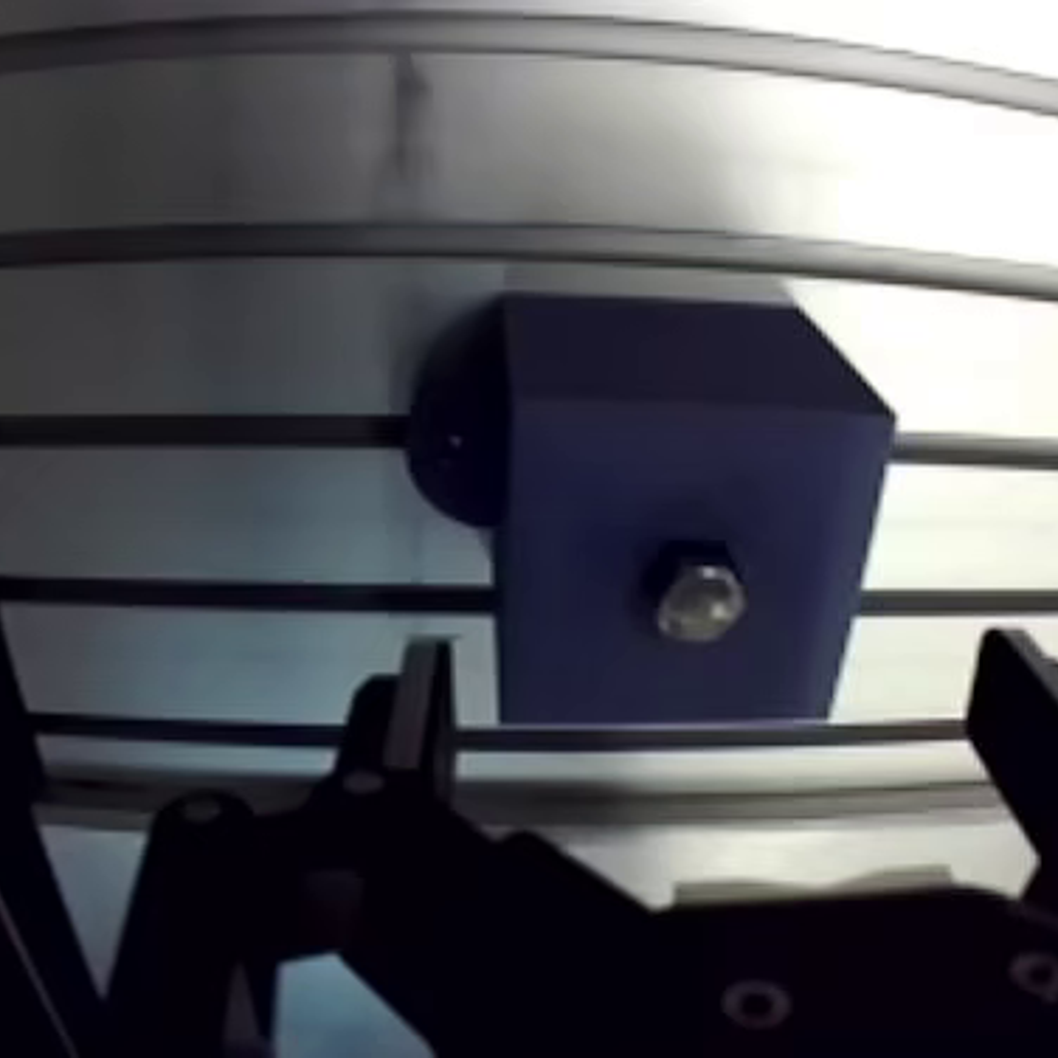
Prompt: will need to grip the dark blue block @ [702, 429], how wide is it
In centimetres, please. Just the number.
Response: 7.4

